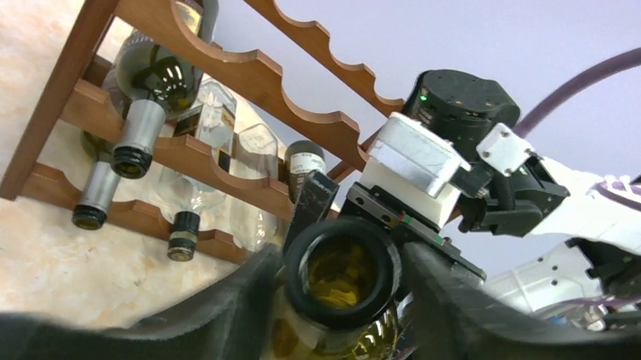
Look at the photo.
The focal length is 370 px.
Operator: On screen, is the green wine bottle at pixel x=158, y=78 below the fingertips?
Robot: No.
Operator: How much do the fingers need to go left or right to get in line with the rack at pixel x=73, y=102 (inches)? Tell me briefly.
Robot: 8.4 inches left or so.
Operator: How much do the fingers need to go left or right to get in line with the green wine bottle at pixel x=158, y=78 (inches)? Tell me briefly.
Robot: 6.6 inches left or so.
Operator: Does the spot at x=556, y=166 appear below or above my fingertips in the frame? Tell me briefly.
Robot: The spot at x=556, y=166 appears above the fingertips in the frame.
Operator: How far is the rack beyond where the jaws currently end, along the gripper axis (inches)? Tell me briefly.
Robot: 6.6 inches forward.
